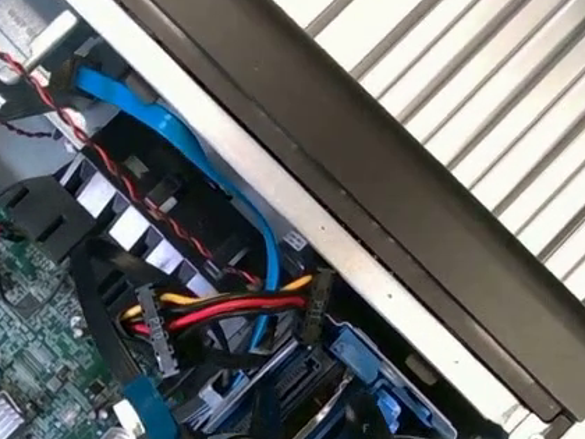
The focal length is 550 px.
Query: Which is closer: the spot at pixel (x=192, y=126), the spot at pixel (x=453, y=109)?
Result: the spot at pixel (x=192, y=126)
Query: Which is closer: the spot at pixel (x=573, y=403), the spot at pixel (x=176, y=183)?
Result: the spot at pixel (x=573, y=403)
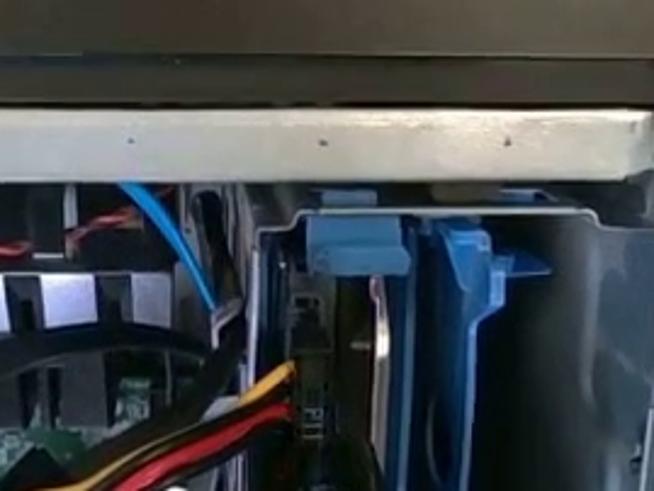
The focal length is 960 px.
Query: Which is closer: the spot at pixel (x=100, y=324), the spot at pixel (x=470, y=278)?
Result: the spot at pixel (x=470, y=278)
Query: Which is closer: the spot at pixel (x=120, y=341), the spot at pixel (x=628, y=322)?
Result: the spot at pixel (x=628, y=322)
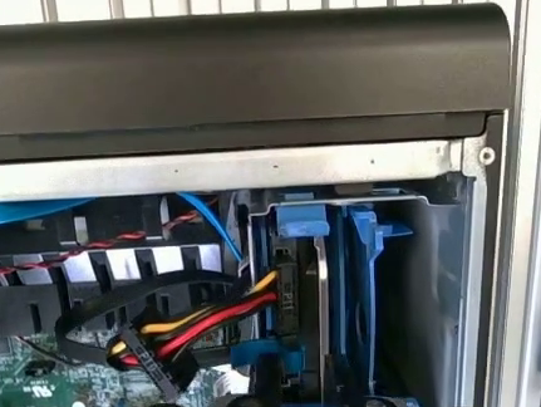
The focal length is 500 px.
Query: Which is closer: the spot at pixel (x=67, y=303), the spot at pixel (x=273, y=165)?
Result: the spot at pixel (x=273, y=165)
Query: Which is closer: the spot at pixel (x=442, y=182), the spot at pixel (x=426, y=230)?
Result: the spot at pixel (x=442, y=182)
